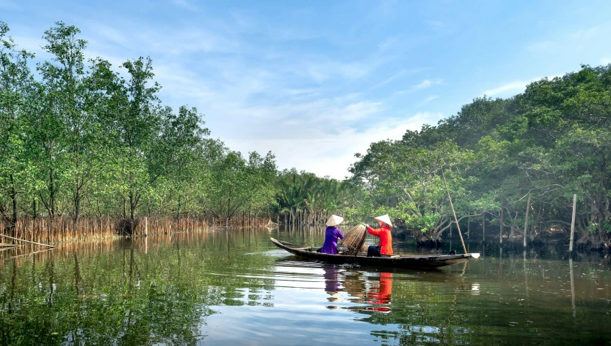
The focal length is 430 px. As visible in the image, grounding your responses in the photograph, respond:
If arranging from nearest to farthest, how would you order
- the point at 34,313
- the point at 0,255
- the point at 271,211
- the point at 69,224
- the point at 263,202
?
the point at 34,313 < the point at 0,255 < the point at 69,224 < the point at 263,202 < the point at 271,211

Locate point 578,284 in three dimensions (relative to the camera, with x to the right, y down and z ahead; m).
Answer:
(6.11, 2.50, 9.59)

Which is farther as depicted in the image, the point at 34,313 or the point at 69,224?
the point at 69,224

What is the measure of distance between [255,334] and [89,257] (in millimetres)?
9749

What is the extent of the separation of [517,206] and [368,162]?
38.6 feet

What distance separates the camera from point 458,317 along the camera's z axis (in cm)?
624

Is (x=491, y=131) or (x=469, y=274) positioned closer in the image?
(x=469, y=274)

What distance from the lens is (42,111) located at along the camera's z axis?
1744cm

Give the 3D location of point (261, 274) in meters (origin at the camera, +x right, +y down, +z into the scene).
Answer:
(-1.06, 2.45, 10.33)

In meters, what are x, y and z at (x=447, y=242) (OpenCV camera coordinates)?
(8.34, 4.11, 25.17)

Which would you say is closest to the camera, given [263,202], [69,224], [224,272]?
[224,272]

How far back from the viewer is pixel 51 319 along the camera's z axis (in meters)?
5.84

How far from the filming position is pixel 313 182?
142ft

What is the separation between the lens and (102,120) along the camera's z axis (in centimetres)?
2141

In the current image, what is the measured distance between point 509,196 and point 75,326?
2124 centimetres

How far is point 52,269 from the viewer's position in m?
10.6

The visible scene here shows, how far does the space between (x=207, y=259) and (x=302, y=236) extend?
14939 mm

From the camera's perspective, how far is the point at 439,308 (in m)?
6.79

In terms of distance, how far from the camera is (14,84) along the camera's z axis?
16.8m

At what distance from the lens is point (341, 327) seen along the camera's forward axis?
572cm

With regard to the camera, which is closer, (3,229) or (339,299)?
(339,299)

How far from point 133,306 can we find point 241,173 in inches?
1145

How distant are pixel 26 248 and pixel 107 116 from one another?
8.55 meters
